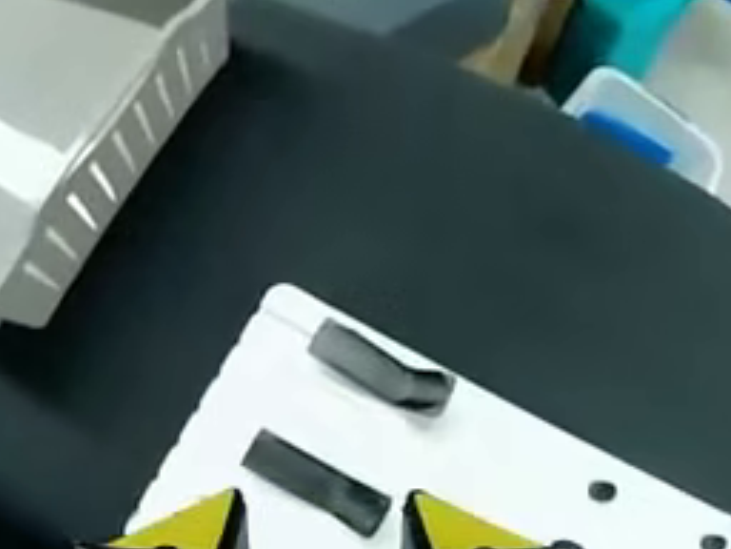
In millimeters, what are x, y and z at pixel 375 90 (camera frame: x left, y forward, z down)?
(-7, 366, -115)

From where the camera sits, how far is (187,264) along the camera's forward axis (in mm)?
323

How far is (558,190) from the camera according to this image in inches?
13.59

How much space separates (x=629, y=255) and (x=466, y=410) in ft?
0.449

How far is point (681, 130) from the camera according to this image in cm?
98.9

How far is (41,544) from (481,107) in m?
0.364

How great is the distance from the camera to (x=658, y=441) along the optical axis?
0.296 meters

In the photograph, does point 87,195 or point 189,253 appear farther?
point 189,253

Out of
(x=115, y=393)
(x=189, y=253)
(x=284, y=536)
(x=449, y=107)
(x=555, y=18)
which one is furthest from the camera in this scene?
(x=555, y=18)

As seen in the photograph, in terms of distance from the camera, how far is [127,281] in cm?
31.8

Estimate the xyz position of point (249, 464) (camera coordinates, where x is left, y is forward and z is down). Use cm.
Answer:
(5.1, 25.8, 8.6)

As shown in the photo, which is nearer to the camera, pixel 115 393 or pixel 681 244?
pixel 115 393

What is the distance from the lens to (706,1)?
143.4 cm

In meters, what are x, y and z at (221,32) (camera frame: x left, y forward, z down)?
(0.087, 0.341, -0.149)

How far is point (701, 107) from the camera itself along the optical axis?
1.293 metres

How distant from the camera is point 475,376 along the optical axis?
12.07 inches

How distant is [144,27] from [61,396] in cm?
25.8

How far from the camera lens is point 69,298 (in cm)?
31.4

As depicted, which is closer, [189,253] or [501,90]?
[189,253]

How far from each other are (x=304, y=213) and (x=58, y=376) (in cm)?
16.6

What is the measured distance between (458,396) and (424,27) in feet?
1.356

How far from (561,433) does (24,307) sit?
28.7cm

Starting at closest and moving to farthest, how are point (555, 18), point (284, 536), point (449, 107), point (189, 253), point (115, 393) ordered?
point (284, 536) < point (115, 393) < point (189, 253) < point (449, 107) < point (555, 18)
